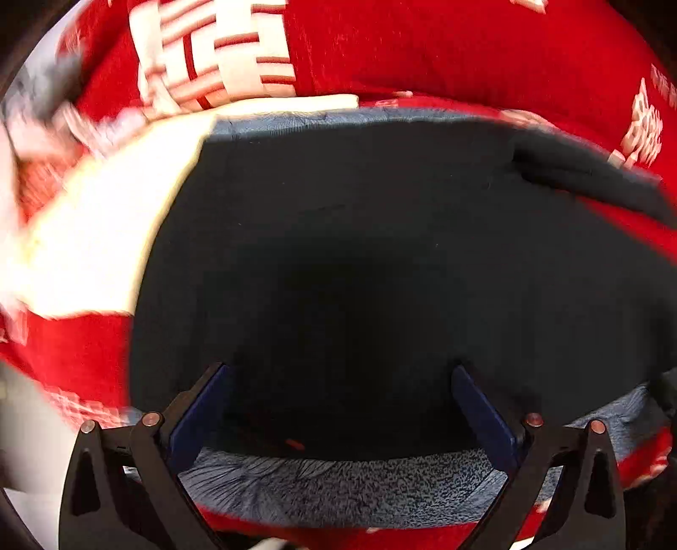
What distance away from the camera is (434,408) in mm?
109

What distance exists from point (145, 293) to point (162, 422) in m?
0.113

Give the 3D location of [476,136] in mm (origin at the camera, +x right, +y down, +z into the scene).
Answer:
(130, -146, 194)

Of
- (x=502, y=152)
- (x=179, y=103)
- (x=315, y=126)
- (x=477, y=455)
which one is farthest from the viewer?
(x=179, y=103)

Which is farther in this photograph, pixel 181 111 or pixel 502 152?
pixel 181 111

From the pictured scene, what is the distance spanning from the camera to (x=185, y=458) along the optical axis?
6.2cm

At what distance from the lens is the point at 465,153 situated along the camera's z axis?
18.0 cm

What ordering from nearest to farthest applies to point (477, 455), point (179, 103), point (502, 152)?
point (477, 455) < point (502, 152) < point (179, 103)

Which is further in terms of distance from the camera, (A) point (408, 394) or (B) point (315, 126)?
(B) point (315, 126)

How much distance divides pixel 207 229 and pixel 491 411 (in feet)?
0.623

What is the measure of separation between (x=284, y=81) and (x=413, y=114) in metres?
0.206

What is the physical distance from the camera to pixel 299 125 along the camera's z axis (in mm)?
226

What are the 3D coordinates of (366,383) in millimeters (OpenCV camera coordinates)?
(12, 44, 117)

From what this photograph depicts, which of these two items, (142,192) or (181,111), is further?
(181,111)

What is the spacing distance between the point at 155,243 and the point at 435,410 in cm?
21.4

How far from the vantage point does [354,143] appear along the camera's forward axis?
19.7 centimetres

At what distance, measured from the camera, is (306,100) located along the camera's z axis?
275mm

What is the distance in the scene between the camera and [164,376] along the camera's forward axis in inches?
4.69

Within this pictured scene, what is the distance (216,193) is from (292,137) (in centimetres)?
9.1

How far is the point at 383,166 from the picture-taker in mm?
177

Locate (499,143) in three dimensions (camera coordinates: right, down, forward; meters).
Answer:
(0.150, -0.137, 0.184)

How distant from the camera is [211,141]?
231 millimetres

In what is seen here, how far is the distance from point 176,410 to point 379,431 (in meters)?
0.087
